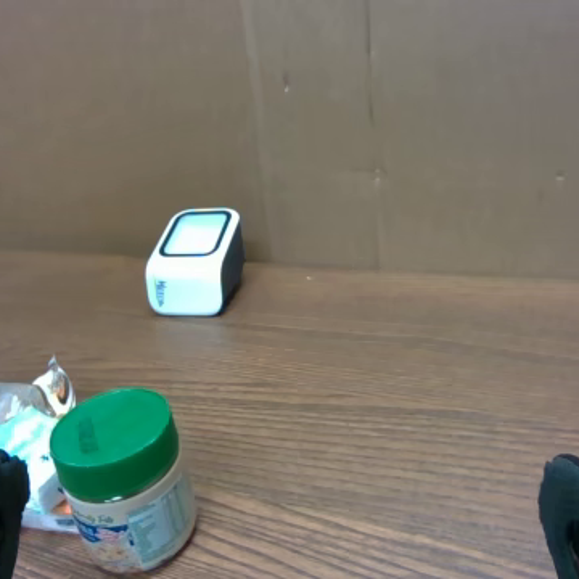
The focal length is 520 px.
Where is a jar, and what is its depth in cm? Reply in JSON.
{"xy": [116, 455], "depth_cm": 26.2}
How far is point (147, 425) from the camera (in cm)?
28.1
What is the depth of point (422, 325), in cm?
51.4
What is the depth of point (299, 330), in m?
0.53
